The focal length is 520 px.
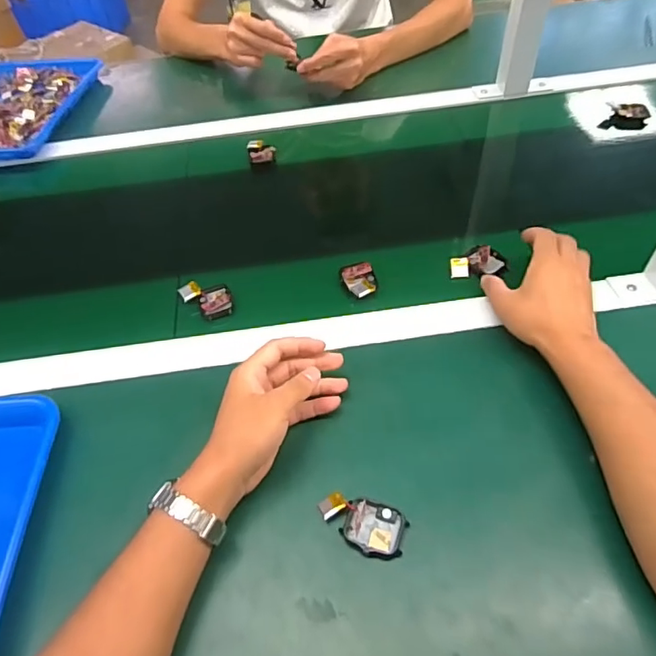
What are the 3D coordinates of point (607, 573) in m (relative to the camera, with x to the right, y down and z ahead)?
(0.198, 0.174, 0.386)

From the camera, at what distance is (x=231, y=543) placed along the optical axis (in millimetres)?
404

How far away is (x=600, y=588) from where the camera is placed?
1.254 ft

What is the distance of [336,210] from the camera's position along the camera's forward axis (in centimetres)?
124.6

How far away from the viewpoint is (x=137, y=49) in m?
2.026

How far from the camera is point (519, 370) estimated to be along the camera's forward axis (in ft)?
1.600

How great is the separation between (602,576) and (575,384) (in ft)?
0.462

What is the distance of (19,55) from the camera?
2001 millimetres

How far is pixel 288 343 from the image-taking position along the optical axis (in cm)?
45.3

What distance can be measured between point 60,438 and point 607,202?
794 millimetres

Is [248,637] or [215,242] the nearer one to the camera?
[248,637]

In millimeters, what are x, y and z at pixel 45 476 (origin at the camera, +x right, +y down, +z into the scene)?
(-236, 124, 432)

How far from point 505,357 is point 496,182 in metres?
0.523

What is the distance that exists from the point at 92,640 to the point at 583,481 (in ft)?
1.205

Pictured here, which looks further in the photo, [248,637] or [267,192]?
[267,192]

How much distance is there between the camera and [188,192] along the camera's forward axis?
3.991 ft

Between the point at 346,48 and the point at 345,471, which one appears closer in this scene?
the point at 345,471

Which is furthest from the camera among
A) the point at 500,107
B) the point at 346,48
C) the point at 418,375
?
the point at 500,107

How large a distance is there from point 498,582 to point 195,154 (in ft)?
2.644

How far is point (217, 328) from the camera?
554 millimetres

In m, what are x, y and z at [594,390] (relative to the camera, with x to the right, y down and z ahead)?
(0.210, 0.049, 0.424)

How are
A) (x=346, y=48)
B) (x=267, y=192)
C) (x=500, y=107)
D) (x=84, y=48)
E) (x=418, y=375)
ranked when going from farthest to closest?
(x=84, y=48) → (x=267, y=192) → (x=500, y=107) → (x=346, y=48) → (x=418, y=375)

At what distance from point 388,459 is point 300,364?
0.360ft
